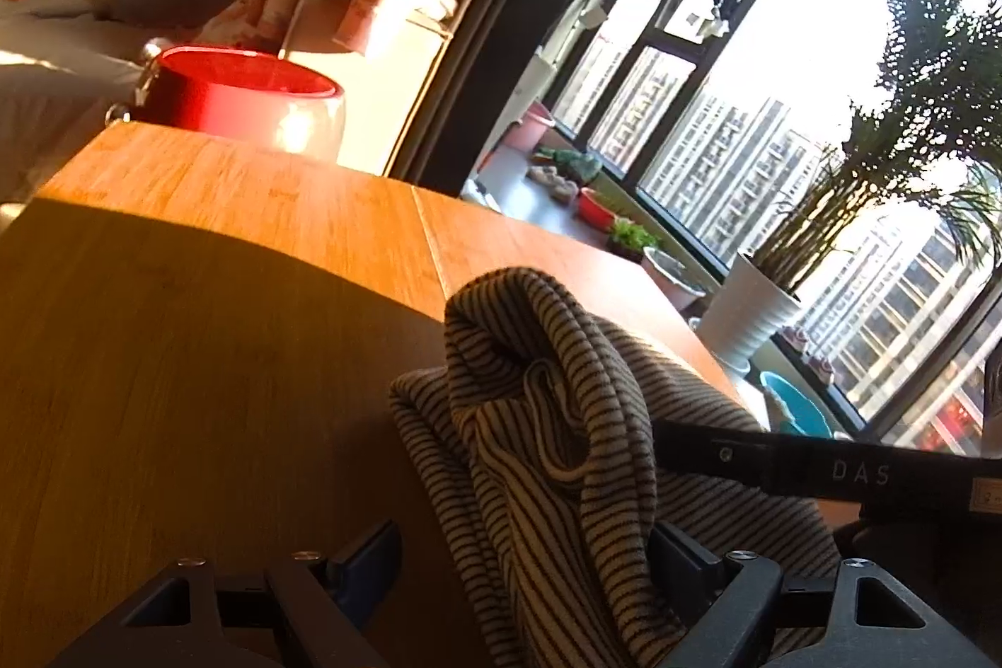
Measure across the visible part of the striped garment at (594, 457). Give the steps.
Real size ≈ 10.7 cm
Edges: (446, 536), (718, 392)
Apparent size = sqrt((718 - 446)^2 + (536 - 392)^2) = 308 px
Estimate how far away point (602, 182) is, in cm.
296.1
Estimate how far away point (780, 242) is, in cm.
175.3
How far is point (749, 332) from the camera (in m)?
1.82
